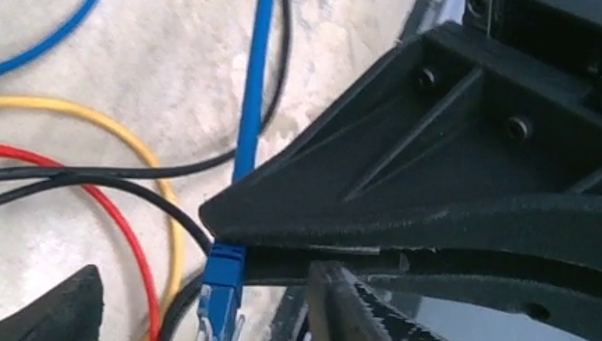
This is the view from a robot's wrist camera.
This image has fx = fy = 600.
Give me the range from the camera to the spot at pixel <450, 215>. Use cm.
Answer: It's 13.5 centimeters away.
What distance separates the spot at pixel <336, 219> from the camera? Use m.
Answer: 0.145 meters, roughly.
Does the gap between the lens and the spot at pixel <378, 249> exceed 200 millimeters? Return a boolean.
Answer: false
